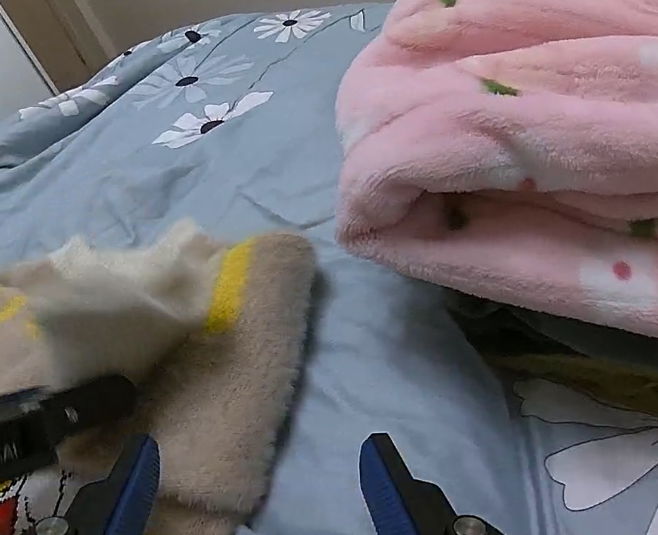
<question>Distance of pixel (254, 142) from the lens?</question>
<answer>14.0 inches from the camera.</answer>
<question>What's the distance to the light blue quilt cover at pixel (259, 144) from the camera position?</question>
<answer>13.9 inches.</answer>
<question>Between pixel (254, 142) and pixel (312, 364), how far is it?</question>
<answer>Estimated: 8.4 inches.</answer>
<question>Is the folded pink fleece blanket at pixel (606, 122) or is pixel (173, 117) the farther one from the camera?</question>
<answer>I'd go with pixel (173, 117).</answer>
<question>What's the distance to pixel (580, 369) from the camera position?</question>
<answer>It's about 8.4 inches away.</answer>
